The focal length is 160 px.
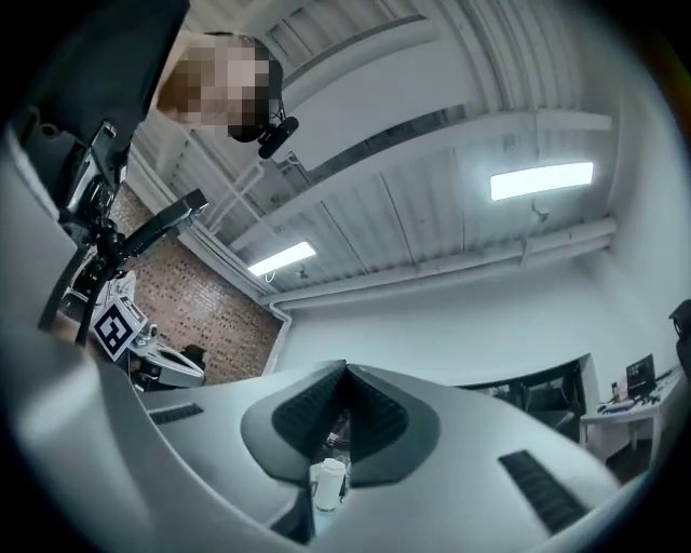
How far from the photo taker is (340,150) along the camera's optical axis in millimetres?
988

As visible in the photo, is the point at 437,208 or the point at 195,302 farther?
the point at 195,302

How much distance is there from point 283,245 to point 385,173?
5.197 ft

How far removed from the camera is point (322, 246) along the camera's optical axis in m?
2.108

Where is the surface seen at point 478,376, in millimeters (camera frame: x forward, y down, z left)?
(1152, 994, -1295)

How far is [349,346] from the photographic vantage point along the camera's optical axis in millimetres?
2113

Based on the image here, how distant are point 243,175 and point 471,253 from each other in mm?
2268

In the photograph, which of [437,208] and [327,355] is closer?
[437,208]

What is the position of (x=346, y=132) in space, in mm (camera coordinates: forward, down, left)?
(887, -956, -4)

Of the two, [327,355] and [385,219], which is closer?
[385,219]

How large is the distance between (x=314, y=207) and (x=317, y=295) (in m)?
1.134

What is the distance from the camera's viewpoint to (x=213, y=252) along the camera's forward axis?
77.31 inches

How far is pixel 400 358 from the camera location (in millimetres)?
1689

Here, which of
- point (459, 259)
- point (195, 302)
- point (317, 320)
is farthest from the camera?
point (317, 320)

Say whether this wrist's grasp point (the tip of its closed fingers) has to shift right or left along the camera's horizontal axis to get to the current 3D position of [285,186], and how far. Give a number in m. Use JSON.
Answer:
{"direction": "left", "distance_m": 0.612}

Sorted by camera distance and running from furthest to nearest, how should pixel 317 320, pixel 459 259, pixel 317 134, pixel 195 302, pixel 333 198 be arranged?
pixel 317 320
pixel 195 302
pixel 333 198
pixel 459 259
pixel 317 134

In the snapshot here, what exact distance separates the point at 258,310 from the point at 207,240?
4.785 ft

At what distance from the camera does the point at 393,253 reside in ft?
6.558

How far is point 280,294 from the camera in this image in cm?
256.6

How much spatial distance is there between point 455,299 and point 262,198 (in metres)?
2.548

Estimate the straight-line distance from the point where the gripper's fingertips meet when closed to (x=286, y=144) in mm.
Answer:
1413

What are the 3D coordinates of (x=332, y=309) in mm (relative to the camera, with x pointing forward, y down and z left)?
(2648, 587, 223)

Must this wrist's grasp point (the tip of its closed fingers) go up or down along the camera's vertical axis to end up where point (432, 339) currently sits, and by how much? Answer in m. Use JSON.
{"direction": "down", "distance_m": 0.683}

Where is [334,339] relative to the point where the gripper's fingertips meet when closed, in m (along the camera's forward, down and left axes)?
(2.178, 0.913, 0.159)

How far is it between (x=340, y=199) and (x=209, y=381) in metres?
2.997

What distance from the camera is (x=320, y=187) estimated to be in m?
1.236

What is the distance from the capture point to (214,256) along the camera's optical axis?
2.103m
